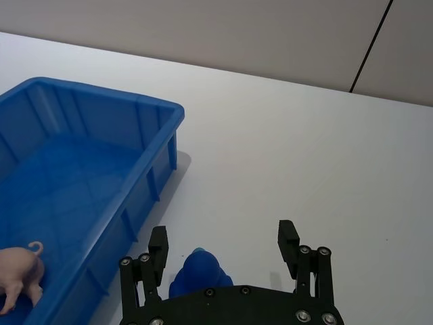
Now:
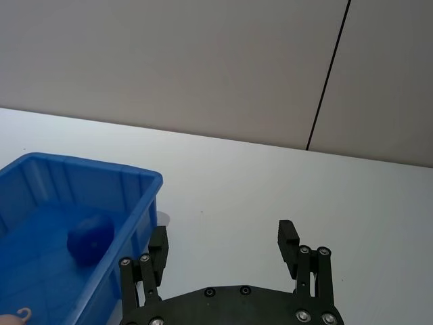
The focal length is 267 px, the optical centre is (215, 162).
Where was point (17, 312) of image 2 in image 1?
[29, 245]
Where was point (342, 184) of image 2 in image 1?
[391, 134]
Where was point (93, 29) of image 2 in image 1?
out of view
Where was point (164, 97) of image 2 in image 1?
[188, 22]
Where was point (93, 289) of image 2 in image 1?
[100, 231]
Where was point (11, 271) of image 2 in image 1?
[22, 204]
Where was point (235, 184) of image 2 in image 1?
[266, 126]
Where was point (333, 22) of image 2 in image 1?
out of view
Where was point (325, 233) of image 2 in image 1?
[367, 188]
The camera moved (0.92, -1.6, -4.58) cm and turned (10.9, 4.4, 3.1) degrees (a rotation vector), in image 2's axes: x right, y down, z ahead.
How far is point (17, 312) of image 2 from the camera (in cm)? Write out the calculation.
Same point in image 1: (29, 245)
Lens distortion: small
Corrected for the turn = (29, 245) rotated by (-10.9, -4.4, -3.1) degrees = (-15, 325)
Parallax in x = -15 - 17 = -32 px
Pixels from centre = -15 - 215 = -230 px
Depth = (focal length · move right - pixels from centre · move ahead) / parallax = (267 · 0.92 - (-230) · (-4.58)) / (-32) = (245.64 - 1053.4) / (-32) = -807.76 / (-32) = 25.2 cm
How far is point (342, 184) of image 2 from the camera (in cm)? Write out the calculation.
Same point in image 1: (391, 134)
Lens distortion: small
Corrected for the turn = (391, 134) rotated by (-10.9, -4.4, -3.1) degrees = (362, 177)
Parallax in x = 362 - 342 = 20 px
Pixels from centre = 362 - 215 = 147 px
Depth = (focal length · move right - pixels from centre · move ahead) / parallax = (267 · 0.92 - 147 · (-4.58)) / 20 = (245.64 - (-673.26)) / 20 = 918.9 / 20 = 45.9 cm
